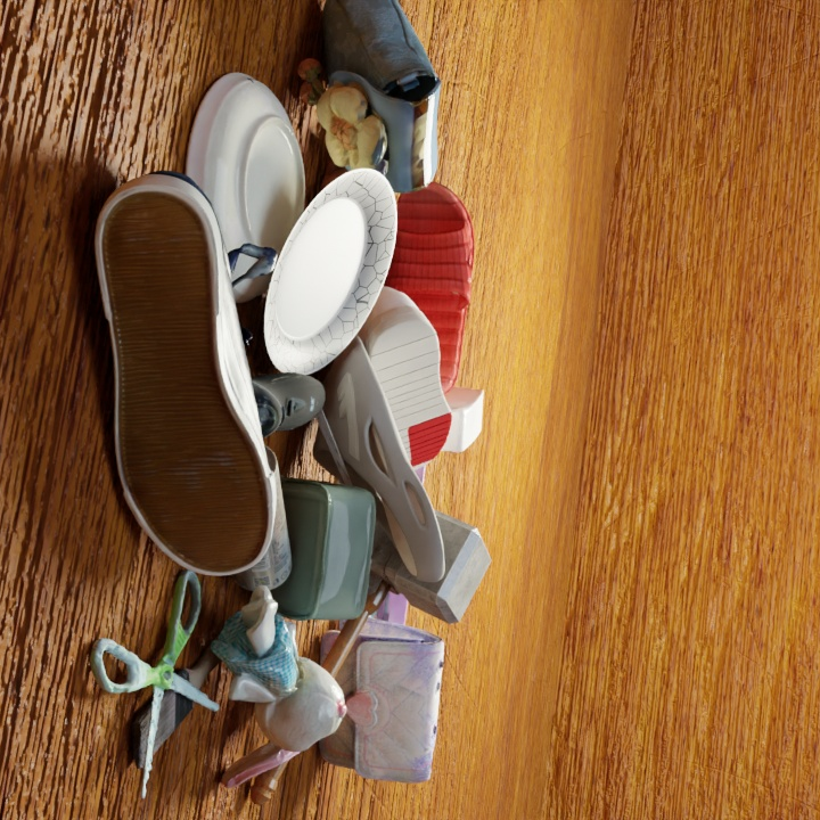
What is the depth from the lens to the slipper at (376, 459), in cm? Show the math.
Edge pixels: (336, 358), (435, 583)
True size across the view ≈ 23.2 cm
Size in pixels = √((435 − 336)² + (583 − 358)²) = 246 px
Focal length ≈ 1050 px
Depth = focal length × true size ÷ size in pixels = 1050 × 23.2 ÷ 246 = 99.0 cm
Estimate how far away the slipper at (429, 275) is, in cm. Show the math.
Edge pixels: (467, 210), (441, 384)
True size across the view ≈ 20.0 cm
Size in pixels = √((467 − 441)² + (384 − 210)²) = 176 px
Depth = focal length × true size ÷ size in pixels = 1050 × 20.0 ÷ 176 = 119.3 cm
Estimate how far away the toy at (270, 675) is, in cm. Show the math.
Edge pixels: (262, 586), (260, 775)
True size across the view ≈ 15.9 cm
Size in pixels = √((262 − 260)² + (775 − 586)²) = 189 px
Depth = focal length × true size ÷ size in pixels = 1050 × 15.9 ÷ 189 = 88.3 cm
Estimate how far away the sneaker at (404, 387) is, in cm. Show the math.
Edge pixels: (380, 292), (444, 445)
True size across the view ≈ 18.0 cm
Size in pixels = √((444 − 380)² + (445 − 292)²) = 166 px
Depth = focal length × true size ÷ size in pixels = 1050 × 18.0 ÷ 166 = 113.9 cm
